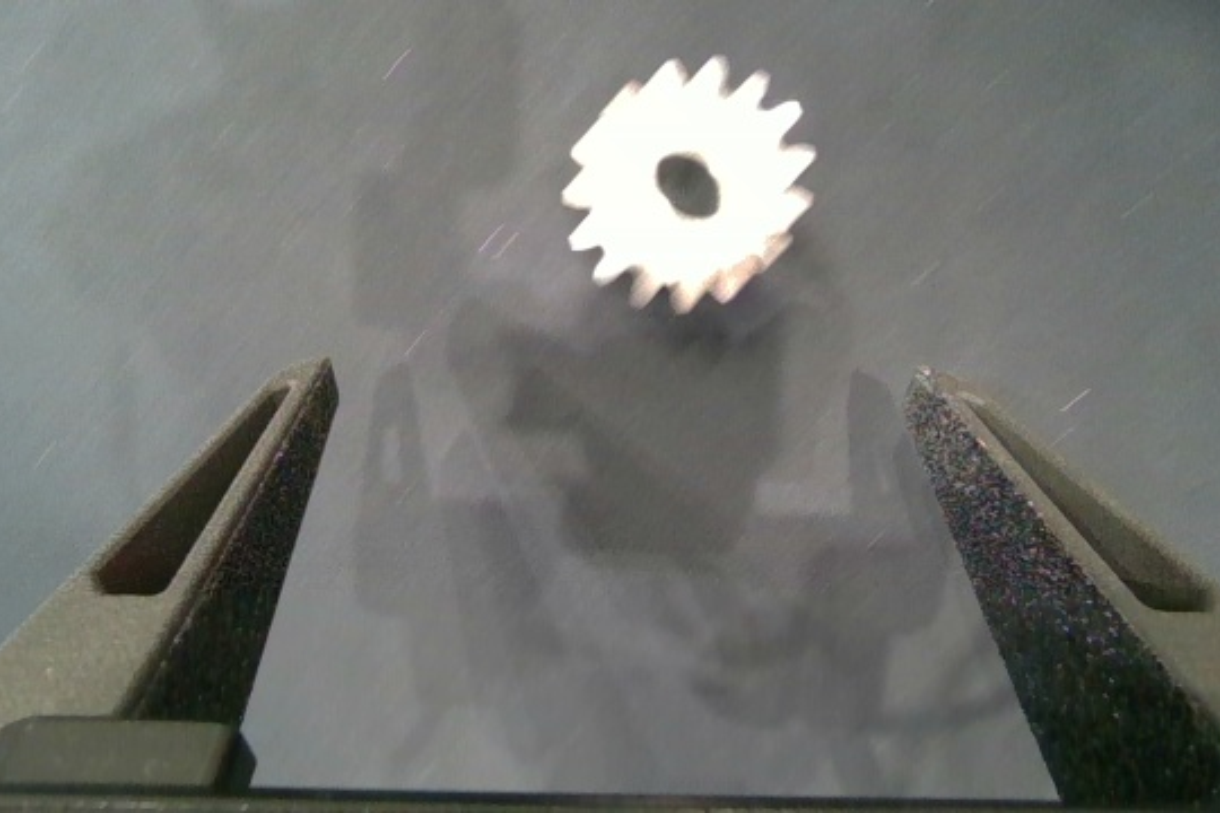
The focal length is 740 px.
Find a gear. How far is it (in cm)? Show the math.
Position in the image: (687, 161)
Opposite edges: (598, 282), (760, 108)
Apparent size = sqrt((760 - 598)**2 + (282 - 108)**2) = 238 px
Real size ~ 4.4 cm
Distance = focal length * real size / apparent size = 740 * 4.4 / 238 = 13.7 cm
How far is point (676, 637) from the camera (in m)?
0.173
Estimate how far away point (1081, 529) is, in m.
0.090
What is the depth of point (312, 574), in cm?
17.5
